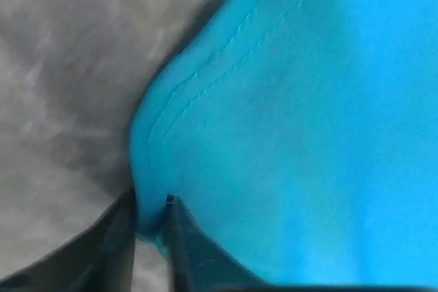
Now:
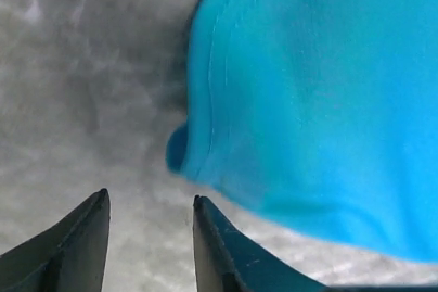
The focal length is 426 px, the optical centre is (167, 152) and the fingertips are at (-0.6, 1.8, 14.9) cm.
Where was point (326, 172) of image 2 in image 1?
[290, 248]
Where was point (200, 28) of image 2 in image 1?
[156, 97]
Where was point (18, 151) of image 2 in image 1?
out of view
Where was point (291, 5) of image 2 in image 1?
[257, 84]
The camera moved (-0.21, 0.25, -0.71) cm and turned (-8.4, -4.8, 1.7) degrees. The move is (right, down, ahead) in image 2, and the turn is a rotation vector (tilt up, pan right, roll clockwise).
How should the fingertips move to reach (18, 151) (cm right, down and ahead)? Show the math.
In image 1: out of view, so can't triangulate
Depth by eye ~ 15.3 cm
Right of the camera = (x - centre x) * depth / focal length = (18 - 167) * 15.3 / 426 = -5.4 cm
Down from the camera = (y - centre y) * depth / focal length = (151 - 152) * 15.3 / 426 = 0.0 cm
Offset = (right, down, depth) - fingertips = (-5.4, 0.0, 15.3) - (-0.6, 1.8, 14.9) = (-4.8, -1.8, 0.4) cm
Is that point where the fingertips would close? no
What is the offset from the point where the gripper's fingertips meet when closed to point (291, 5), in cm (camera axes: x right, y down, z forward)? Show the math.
In image 1: (257, 84)
Lens distortion: small
Corrected for the turn = (257, 84) rotated by (8.4, 4.8, -1.7) degrees = (296, 12)
Shift in y = 12 - 5 = 7 px, too small to triangulate
Depth by eye ~ 13.0 cm
Right of the camera = (x - centre x) * depth / focal length = (291 - 167) * 13.0 / 426 = 3.8 cm
Down from the camera = (y - centre y) * depth / focal length = (5 - 152) * 13.0 / 426 = -4.5 cm
Offset = (right, down, depth) - fingertips = (3.8, -4.5, 13.0) - (-0.6, 1.8, 14.9) = (4.4, -6.3, -1.9) cm
Is that point where the fingertips would close? no
